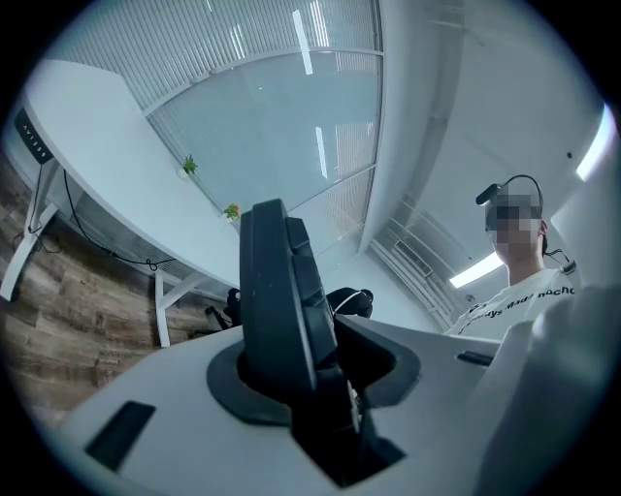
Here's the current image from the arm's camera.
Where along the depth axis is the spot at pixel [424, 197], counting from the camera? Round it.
79 in, roughly.
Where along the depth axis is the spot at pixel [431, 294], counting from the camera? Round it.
91 in, roughly.
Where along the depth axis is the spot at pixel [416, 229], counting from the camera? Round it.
99 in, roughly.
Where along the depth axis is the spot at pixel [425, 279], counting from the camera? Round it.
95 in, roughly.
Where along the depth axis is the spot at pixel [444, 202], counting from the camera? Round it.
69 in, roughly.
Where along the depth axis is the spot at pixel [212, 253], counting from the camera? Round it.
20 in, roughly.
